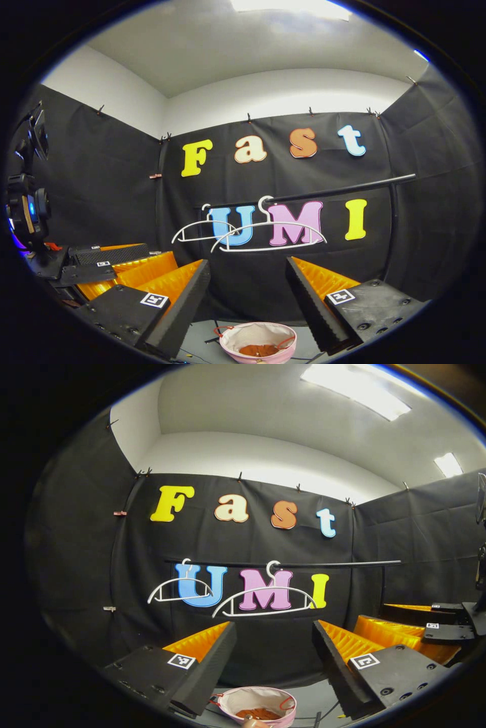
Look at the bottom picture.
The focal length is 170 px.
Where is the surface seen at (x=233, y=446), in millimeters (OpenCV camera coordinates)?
(-184, -1415, 1677)

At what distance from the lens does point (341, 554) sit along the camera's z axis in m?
1.078

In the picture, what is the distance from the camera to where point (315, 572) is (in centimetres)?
103.9

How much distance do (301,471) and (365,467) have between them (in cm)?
131.4

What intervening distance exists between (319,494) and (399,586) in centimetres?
112.3

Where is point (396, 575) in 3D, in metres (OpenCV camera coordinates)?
(0.876, 0.202, 0.610)

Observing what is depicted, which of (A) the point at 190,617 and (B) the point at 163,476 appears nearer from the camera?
(A) the point at 190,617

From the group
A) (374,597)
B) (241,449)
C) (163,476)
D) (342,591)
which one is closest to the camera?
(374,597)

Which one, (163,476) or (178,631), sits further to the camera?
(163,476)

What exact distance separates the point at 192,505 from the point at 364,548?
1.294 metres

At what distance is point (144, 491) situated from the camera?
110.7 cm

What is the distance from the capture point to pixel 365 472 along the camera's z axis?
5.716ft

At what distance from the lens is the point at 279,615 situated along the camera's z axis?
3.080 feet

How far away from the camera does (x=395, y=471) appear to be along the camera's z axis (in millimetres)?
1462

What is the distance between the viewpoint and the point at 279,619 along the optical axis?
0.930m

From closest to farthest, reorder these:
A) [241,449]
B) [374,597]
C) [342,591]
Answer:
[374,597]
[342,591]
[241,449]

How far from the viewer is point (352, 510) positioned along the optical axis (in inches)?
47.21

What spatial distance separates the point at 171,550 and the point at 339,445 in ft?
8.214

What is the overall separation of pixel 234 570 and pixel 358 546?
3.133 ft

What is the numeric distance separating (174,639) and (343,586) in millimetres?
1303

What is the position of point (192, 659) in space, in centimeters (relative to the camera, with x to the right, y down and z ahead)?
(-3.9, 8.4, 7.9)

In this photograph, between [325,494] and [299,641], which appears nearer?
[299,641]

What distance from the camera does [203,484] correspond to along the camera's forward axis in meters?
1.166
